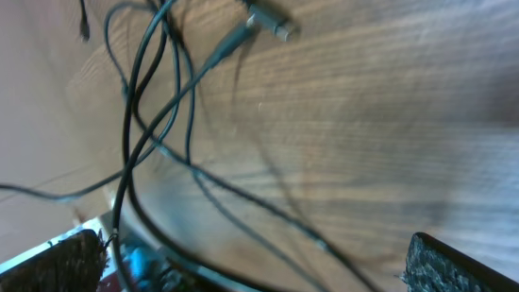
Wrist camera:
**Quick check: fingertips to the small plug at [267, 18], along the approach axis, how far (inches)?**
4.0

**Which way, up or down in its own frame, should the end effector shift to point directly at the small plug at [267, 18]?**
up

